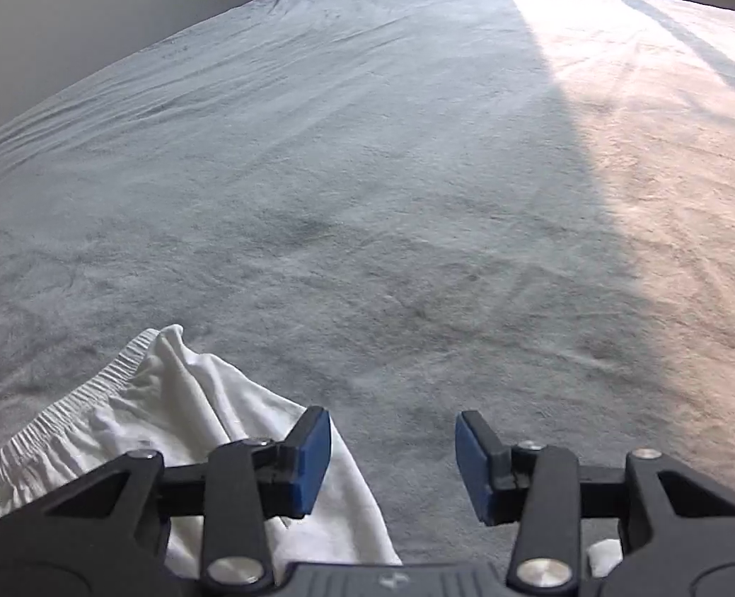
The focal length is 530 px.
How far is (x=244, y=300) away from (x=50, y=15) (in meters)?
1.552

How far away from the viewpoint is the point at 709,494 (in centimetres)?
6.7

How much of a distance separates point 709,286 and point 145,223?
438mm

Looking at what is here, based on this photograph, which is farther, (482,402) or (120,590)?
(482,402)

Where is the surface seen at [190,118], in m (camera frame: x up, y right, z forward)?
(0.225, -0.224, 0.612)

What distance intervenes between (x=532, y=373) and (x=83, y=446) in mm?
243

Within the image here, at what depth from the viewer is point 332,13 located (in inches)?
38.67

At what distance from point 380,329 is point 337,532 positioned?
0.125 metres

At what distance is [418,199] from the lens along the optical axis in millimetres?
394

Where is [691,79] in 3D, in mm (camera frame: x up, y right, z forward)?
(284, 417, 545)

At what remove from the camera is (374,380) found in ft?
0.891

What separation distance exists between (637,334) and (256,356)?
0.708 ft

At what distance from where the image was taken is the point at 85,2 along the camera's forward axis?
52.38 inches

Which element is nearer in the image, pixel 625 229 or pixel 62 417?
pixel 62 417

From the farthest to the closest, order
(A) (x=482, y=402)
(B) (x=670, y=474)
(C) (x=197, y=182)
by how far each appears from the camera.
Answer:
(C) (x=197, y=182)
(A) (x=482, y=402)
(B) (x=670, y=474)

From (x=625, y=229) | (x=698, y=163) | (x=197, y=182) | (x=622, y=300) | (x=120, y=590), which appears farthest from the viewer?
(x=197, y=182)

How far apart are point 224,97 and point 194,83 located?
12.8 cm

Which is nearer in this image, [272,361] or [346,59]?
[272,361]

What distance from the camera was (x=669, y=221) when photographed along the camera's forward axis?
336 mm

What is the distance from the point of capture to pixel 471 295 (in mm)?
308

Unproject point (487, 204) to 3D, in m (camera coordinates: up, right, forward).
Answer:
(0.070, 0.088, 0.378)

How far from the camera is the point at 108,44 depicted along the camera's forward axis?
146.2cm

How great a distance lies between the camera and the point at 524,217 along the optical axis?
0.360m
